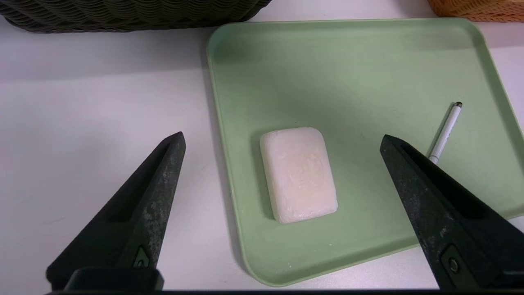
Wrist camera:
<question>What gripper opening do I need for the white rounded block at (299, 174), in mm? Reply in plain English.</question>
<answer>The white rounded block at (299, 174) is approximately 62 mm in width.</answer>
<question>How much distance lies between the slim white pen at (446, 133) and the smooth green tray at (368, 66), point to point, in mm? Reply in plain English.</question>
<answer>From the slim white pen at (446, 133) to the smooth green tray at (368, 66) it is 123 mm.</answer>
